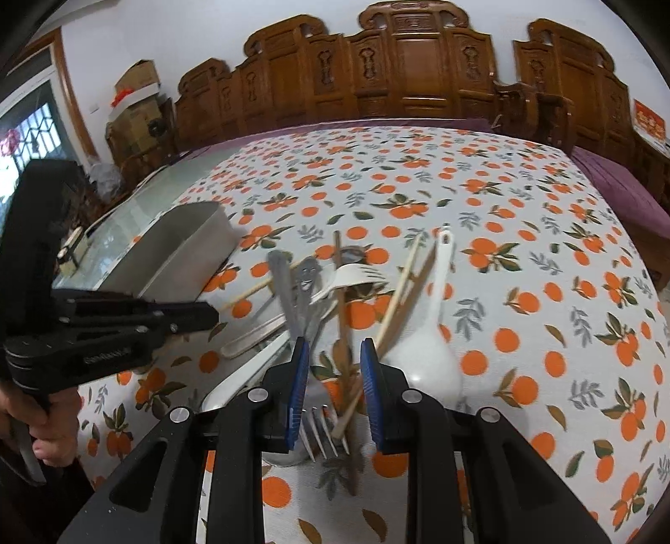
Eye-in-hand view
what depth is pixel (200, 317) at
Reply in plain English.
From the viewpoint of this photo, pixel (200, 317) is 15.8 centimetres away.
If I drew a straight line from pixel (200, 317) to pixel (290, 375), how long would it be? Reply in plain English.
Straight-line distance, pixel (200, 317) to pixel (290, 375): 10.4 centimetres.
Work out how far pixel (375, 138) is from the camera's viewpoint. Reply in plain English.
The estimated depth of pixel (375, 138) from the camera is 49.1 centimetres.
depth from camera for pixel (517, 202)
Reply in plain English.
In camera coordinates, pixel (517, 202) has a depth of 26.2 centimetres.
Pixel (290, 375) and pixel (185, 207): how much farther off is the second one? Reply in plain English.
How much farther pixel (185, 207) is than pixel (290, 375) from the camera: 22.0 centimetres.
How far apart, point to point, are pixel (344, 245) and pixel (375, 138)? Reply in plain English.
The distance separating pixel (344, 245) and pixel (375, 138) is roughly 35.4 centimetres.
